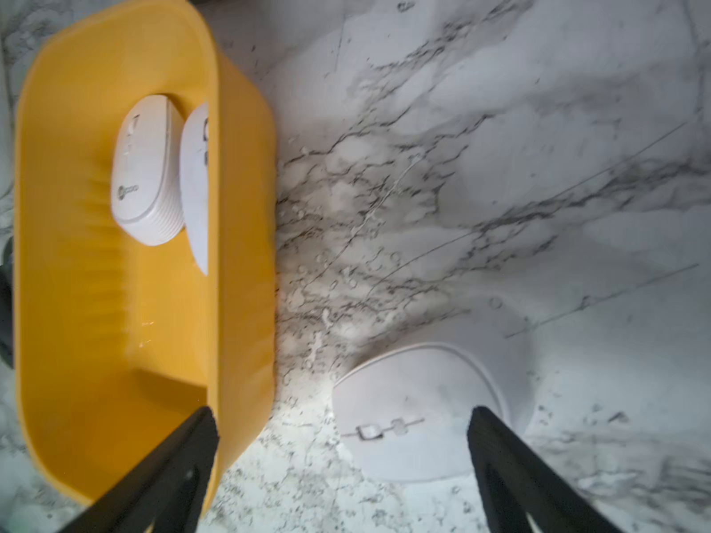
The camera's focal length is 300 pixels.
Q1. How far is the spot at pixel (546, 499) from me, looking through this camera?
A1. 6.4 centimeters

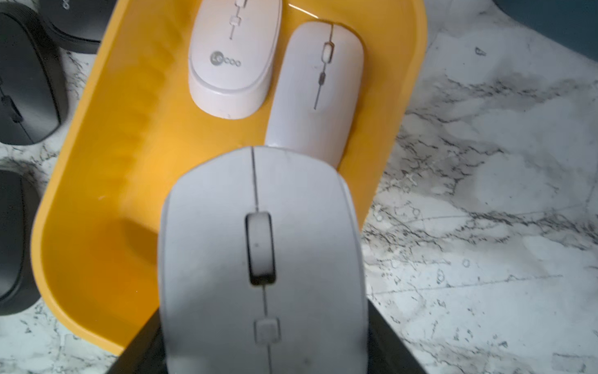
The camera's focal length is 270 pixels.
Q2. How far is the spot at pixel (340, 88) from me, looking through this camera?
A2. 18.9 centimeters

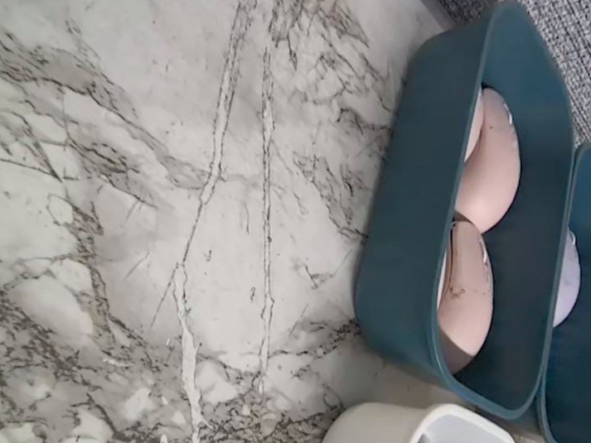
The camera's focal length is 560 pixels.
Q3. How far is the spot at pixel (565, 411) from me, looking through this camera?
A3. 50.4 centimeters

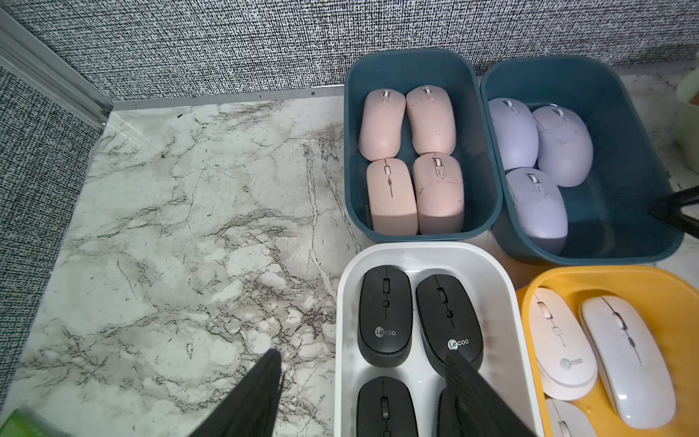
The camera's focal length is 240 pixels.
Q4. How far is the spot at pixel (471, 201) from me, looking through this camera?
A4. 29.2 centimeters

